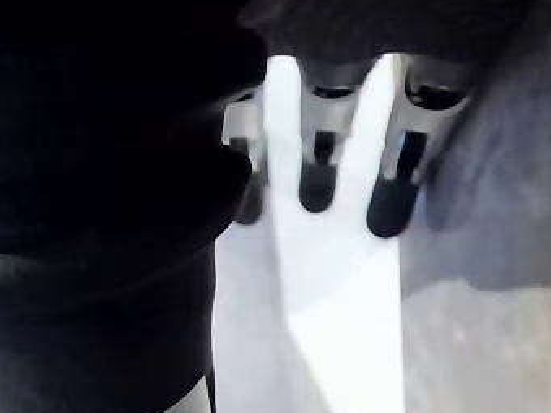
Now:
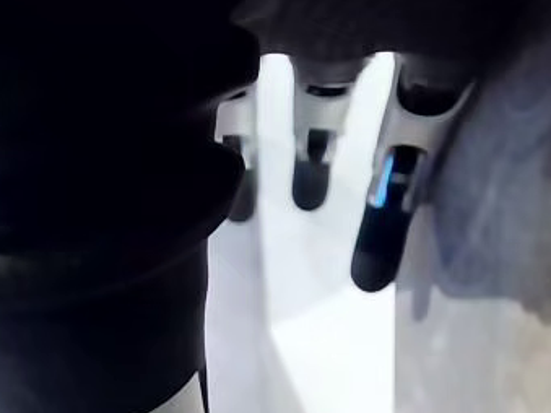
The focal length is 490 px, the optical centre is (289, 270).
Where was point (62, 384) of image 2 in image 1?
on the gripper
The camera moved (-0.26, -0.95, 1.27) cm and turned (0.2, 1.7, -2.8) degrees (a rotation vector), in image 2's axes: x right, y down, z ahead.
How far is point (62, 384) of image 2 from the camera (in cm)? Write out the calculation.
Same point in image 1: it moves with the camera, so can't triangulate
Estimated depth ≈ 6.2 cm
